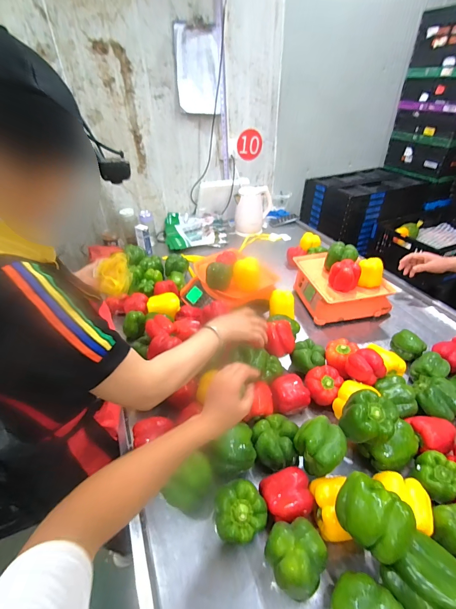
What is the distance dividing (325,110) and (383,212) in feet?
2.054

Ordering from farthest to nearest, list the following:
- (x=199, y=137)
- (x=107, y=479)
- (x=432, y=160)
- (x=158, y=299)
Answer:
(x=432, y=160)
(x=199, y=137)
(x=158, y=299)
(x=107, y=479)

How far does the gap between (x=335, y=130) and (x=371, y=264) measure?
3.631 ft

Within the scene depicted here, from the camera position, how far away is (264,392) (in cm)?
70.2

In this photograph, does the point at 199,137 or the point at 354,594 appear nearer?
the point at 354,594

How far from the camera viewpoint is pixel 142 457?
0.385 meters

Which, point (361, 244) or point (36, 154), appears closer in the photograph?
point (36, 154)

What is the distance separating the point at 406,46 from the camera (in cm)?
142.2

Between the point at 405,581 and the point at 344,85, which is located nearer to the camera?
the point at 405,581

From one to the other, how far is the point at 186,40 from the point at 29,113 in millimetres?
1115

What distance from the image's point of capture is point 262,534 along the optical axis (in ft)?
1.755

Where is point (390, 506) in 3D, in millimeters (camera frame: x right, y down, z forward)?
(235, 291, 426)

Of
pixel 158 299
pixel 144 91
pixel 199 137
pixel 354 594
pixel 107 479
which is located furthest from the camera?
pixel 199 137

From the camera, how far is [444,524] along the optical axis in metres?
0.478

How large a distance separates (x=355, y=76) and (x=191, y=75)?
0.864m

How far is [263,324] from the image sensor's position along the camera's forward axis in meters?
0.746

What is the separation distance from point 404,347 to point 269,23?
1.378 metres

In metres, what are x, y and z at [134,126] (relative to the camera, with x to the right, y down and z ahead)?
(-0.402, -0.763, 1.268)

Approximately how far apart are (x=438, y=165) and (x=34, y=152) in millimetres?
1834

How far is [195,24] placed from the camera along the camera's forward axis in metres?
1.162

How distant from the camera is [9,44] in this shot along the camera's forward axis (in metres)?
0.365

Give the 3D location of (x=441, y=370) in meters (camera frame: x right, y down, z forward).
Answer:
(0.537, 0.167, 0.745)

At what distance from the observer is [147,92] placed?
48.16 inches
